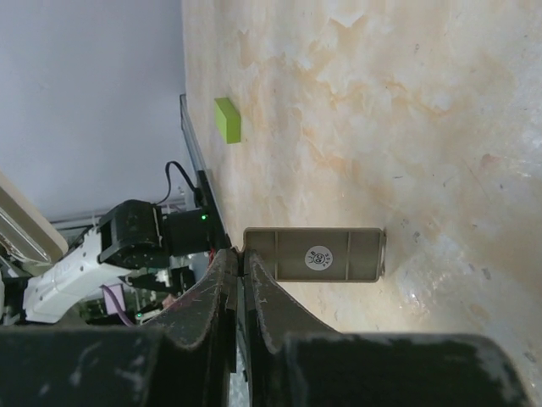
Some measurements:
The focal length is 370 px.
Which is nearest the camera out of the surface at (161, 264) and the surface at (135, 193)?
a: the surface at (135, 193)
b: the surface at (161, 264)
b

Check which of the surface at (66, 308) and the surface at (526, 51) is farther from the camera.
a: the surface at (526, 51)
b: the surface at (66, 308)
b

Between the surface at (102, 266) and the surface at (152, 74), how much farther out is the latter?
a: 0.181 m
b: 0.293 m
a

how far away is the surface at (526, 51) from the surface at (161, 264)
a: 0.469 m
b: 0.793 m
a

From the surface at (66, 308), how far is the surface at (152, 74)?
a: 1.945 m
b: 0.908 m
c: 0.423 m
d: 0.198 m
c

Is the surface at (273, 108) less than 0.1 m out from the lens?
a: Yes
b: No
b

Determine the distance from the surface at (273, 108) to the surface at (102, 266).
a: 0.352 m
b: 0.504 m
a

